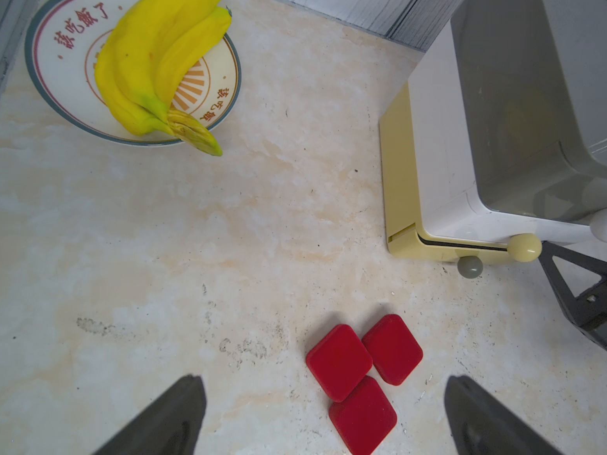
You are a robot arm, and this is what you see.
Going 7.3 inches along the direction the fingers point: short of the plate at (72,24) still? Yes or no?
Yes.
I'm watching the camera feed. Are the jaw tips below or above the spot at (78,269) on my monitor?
Below.
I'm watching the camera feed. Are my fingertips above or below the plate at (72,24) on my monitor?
Below.
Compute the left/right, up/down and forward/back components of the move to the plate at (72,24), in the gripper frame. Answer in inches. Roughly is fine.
Left: 10 inches, up: 6 inches and forward: 11 inches.
